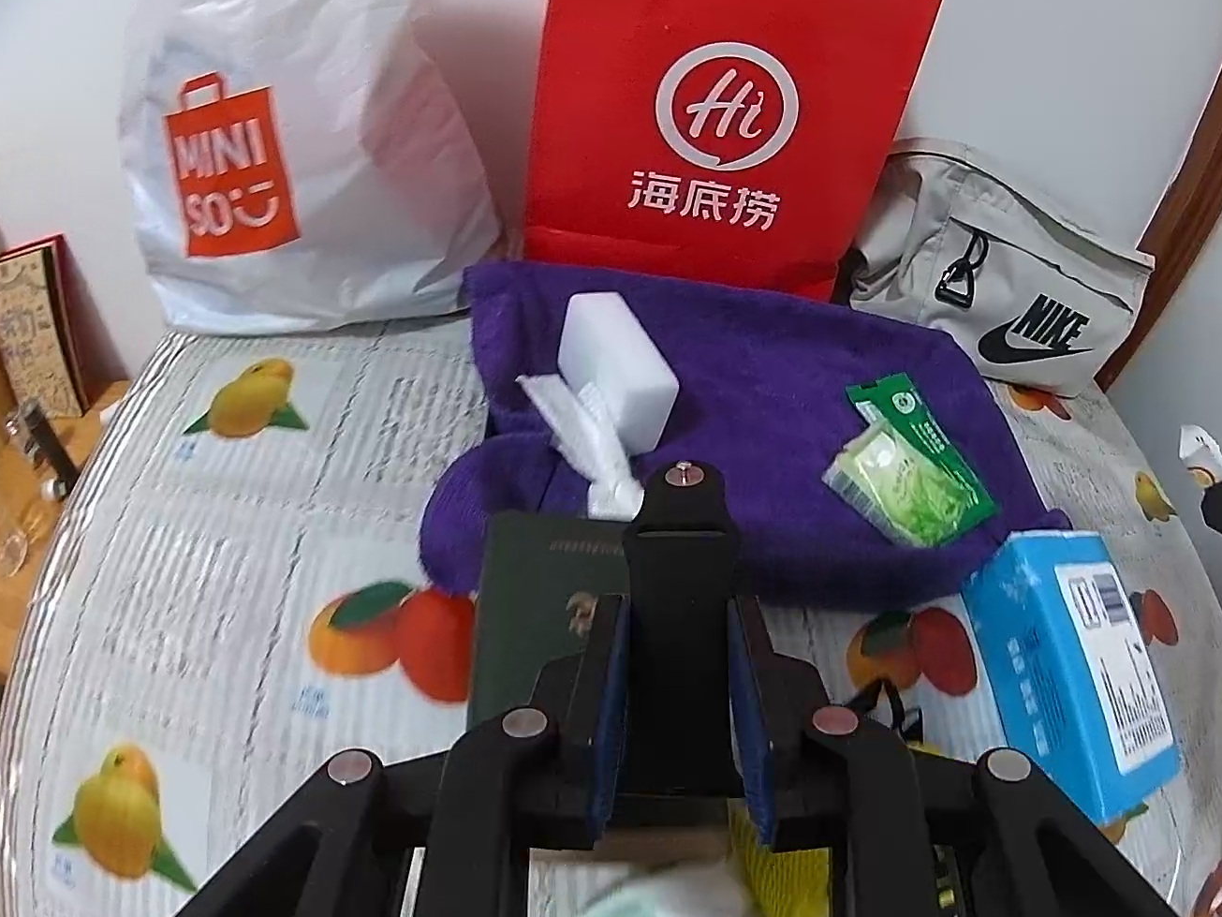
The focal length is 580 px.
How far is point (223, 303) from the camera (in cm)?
26.9
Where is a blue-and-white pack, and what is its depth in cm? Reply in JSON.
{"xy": [1071, 675], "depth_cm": 20.8}
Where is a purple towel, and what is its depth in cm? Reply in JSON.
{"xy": [765, 367], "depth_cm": 38.0}
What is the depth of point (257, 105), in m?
0.173
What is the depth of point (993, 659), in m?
0.262
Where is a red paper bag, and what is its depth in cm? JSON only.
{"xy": [728, 75], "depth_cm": 27.6}
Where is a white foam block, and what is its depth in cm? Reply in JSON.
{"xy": [609, 350], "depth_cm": 28.2}
